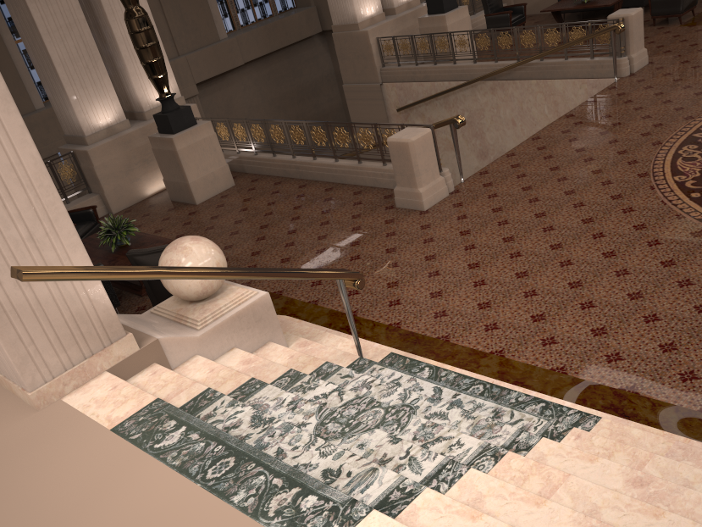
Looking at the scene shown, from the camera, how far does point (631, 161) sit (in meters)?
8.36

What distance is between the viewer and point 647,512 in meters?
3.18

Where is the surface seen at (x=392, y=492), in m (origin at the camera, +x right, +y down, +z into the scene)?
(0.19, 1.06, 3.35)

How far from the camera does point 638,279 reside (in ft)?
20.0

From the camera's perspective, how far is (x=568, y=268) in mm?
6553

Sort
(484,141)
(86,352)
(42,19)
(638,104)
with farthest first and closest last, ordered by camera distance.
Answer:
1. (484,141)
2. (42,19)
3. (638,104)
4. (86,352)

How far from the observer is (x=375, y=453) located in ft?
12.6

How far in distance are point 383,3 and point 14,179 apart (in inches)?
477

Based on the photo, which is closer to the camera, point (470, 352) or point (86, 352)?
point (86, 352)

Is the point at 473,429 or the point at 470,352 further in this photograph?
the point at 470,352

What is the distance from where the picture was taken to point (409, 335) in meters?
6.19

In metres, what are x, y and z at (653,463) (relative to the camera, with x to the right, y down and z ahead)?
(1.61, 1.05, 3.81)

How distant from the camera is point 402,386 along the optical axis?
5020 mm

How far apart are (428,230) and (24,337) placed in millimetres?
4569

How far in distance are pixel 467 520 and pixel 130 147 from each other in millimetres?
9589

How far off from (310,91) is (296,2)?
239cm

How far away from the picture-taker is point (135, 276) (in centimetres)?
421

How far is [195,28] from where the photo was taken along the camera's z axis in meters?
19.8

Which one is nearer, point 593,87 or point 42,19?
point 42,19

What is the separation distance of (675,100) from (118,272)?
320 inches

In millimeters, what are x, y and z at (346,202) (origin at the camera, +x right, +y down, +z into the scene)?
(-48, -734, 9393)

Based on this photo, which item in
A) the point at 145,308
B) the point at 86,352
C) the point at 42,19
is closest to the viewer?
the point at 86,352

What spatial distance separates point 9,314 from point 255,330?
5.81 feet
